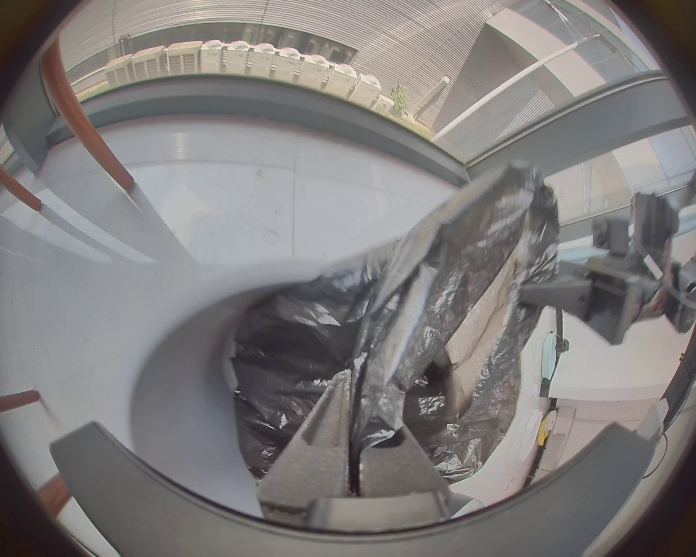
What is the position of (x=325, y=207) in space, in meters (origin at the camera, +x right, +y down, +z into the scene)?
(-0.042, -0.140, 0.352)

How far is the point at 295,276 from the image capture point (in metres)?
0.311

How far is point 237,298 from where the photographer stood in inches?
10.43

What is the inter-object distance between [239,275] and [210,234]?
84mm

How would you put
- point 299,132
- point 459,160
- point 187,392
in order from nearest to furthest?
point 187,392, point 299,132, point 459,160

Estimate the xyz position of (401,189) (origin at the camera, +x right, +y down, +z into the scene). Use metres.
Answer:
(0.141, -0.233, 0.454)

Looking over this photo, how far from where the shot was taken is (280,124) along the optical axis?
12.88 inches

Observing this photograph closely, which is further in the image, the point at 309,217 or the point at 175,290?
the point at 309,217

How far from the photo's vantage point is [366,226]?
0.389 metres

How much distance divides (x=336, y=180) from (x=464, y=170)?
0.521 metres

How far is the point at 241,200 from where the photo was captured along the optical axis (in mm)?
282

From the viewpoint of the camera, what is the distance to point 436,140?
1.556 ft

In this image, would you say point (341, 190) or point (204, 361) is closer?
point (204, 361)

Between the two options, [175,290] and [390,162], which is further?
[390,162]

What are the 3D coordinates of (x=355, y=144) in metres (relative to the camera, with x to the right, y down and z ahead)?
(0.021, -0.336, 0.410)

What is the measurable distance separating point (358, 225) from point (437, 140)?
0.425 metres

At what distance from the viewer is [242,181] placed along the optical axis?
285mm

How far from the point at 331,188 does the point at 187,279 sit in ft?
1.018

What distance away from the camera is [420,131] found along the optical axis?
444mm

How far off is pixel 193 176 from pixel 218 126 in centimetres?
13.2

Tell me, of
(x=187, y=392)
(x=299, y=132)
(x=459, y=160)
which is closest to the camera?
(x=187, y=392)

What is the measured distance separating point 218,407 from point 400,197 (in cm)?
57.8

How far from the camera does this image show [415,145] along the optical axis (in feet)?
1.451
